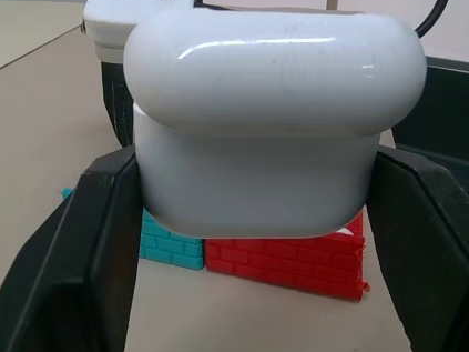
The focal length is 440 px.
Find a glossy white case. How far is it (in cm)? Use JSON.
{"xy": [271, 107], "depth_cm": 7.0}
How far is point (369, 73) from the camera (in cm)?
6.9
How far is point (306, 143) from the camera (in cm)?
8.3
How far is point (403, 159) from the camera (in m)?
0.09
